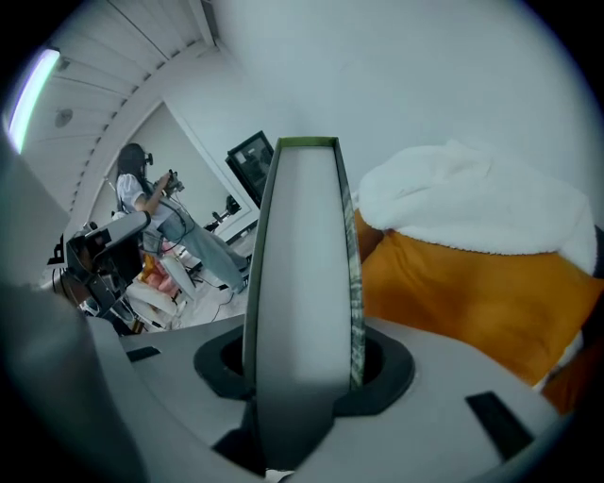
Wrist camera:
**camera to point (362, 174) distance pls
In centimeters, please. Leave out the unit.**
75.0

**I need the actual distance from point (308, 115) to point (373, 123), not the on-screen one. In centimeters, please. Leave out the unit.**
60.1

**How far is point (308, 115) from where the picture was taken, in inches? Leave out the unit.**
32.2

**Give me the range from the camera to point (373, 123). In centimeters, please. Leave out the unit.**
44.5

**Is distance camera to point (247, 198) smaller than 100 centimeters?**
no

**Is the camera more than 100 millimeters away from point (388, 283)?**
yes

